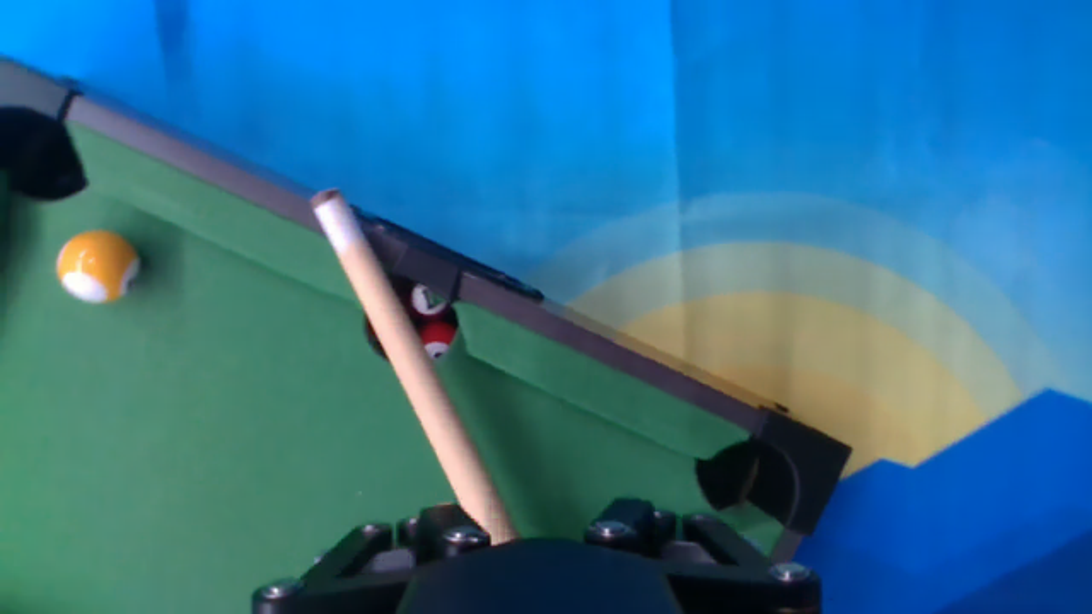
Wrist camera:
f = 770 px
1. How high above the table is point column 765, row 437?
Measured up from the table, point column 765, row 437 is at 1.8 cm.
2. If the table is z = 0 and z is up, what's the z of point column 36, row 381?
Measured up from the table, point column 36, row 381 is at 0.0 cm.
